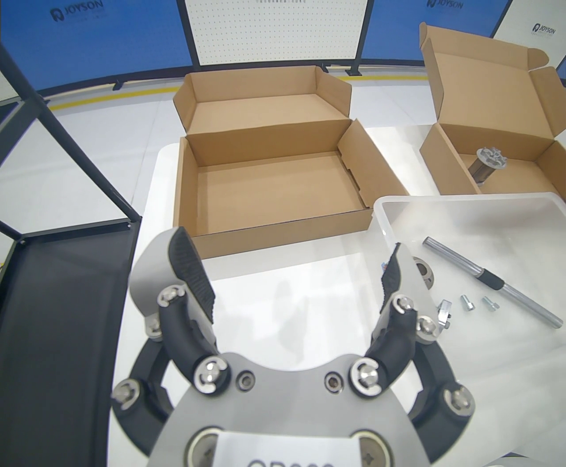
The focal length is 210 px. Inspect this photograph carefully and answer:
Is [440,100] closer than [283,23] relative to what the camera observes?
Yes

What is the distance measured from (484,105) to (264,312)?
2.045ft

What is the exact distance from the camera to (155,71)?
5.337 ft

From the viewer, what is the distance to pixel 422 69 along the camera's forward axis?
6.782ft

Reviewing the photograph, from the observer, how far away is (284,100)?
498mm

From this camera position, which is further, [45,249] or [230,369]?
[45,249]

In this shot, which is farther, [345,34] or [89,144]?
[345,34]

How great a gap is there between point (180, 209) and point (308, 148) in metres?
0.30

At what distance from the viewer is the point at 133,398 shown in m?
0.07

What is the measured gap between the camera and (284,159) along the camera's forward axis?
43.8 centimetres

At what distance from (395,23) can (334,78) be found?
2.12 m

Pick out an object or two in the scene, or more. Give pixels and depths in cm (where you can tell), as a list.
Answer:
- bracket (445, 312): 27.1 cm
- disc (422, 271)

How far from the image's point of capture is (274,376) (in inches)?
2.44

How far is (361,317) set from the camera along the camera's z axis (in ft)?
0.92

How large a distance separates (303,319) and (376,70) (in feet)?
8.82

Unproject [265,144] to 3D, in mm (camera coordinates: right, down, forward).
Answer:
(-23, -177, 413)

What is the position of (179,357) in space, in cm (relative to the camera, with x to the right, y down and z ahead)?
(-3.2, 4.1, 6.9)

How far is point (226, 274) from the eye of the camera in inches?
12.06
